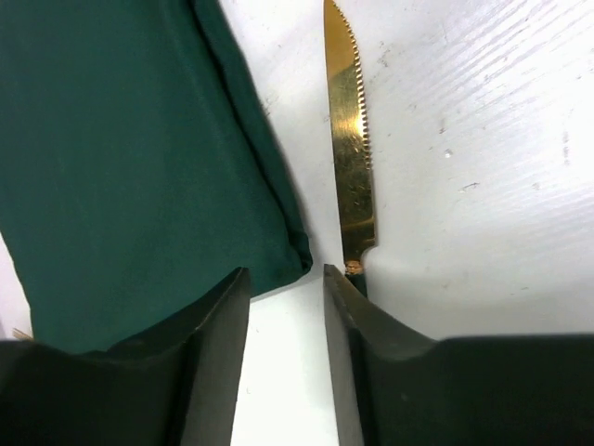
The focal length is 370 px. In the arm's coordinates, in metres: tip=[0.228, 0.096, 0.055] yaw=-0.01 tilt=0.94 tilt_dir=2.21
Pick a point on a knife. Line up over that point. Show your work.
Knife: at (343, 62)
Where the gripper would land: (328, 257)
Error right in the image ≈ 0.009 m
Error up in the image ≈ 0.084 m
Image right, in the arm's axes = (cos(yaw), sin(yaw)) = (cos(-0.01), sin(-0.01)) = (1.000, -0.010)
Image up, in the arm's axes = (-sin(yaw), cos(yaw)) = (0.010, 1.000)
Move = error right · image right + error up · image up = 0.009 · (1.000, -0.010) + 0.084 · (0.010, 1.000) = (0.010, 0.084) m
New position = tip + move = (0.228, 0.096) + (0.010, 0.084) = (0.238, 0.180) m
Distance to move = √(0.010² + 0.084²) = 0.085 m
Already lined up (within 0.02 m)? 0.085 ≥ 0.02, so no
